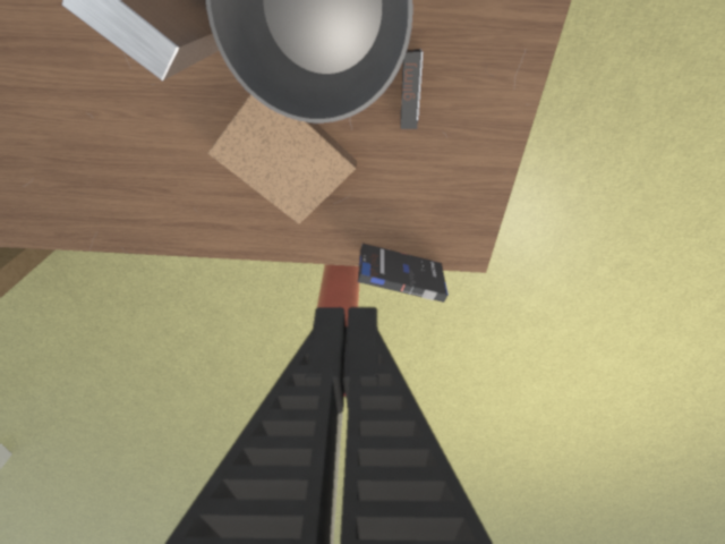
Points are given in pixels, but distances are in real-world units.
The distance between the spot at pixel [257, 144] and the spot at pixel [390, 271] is 208 mm.
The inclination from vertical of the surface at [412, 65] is 90°.
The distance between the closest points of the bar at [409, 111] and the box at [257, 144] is 62 mm.
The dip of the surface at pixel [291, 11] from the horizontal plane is 0°.
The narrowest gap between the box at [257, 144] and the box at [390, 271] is 82 mm.
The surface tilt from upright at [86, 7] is 90°.
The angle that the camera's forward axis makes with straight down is 39°.
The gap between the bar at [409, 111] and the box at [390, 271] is 158 mm.
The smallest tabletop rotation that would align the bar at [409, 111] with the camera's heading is 4°.
